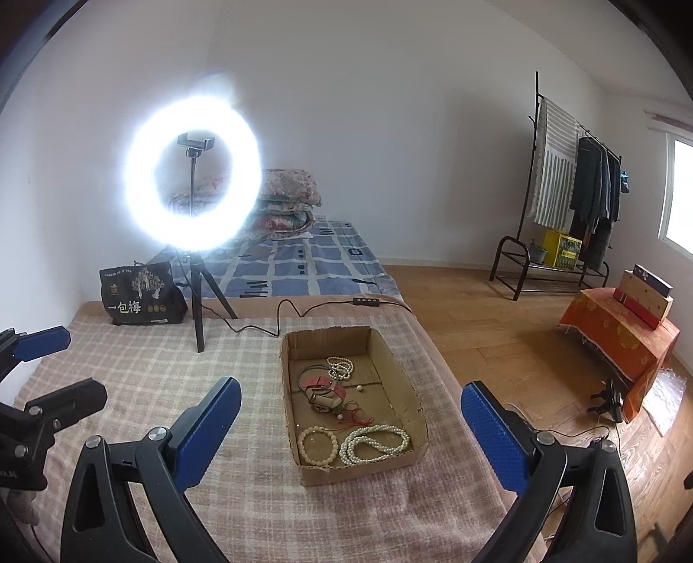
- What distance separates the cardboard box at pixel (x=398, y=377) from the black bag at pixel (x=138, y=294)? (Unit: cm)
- That's roughly 60.4 cm.
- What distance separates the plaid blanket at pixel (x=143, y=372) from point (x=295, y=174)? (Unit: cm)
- That's roughly 102.4 cm.
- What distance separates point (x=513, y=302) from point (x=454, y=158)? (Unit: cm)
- That's roughly 108.3 cm.
